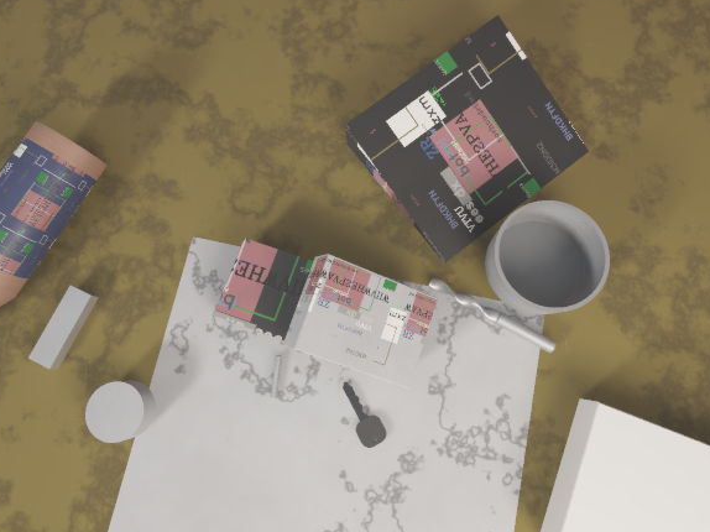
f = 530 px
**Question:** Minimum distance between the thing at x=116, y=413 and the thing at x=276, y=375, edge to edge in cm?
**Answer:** Approx. 9.0 centimeters.

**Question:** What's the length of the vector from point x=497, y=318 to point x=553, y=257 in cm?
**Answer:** Approx. 6.9 centimeters.

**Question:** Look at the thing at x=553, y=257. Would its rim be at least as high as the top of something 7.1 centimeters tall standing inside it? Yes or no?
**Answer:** No.

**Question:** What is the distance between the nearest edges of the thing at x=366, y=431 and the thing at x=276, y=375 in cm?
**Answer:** Approx. 5.0 centimeters.

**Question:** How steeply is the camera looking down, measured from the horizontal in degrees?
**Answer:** Approx. 80 degrees.

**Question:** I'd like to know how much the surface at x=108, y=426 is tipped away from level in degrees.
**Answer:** Approx. 0 degrees.

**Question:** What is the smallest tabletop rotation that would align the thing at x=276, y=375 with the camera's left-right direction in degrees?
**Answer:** Approx. 84 degrees.

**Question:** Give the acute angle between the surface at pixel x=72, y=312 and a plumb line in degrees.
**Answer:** Approx. 89 degrees.

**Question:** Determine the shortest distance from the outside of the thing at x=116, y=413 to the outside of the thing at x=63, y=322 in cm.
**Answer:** Approx. 4.5 centimeters.

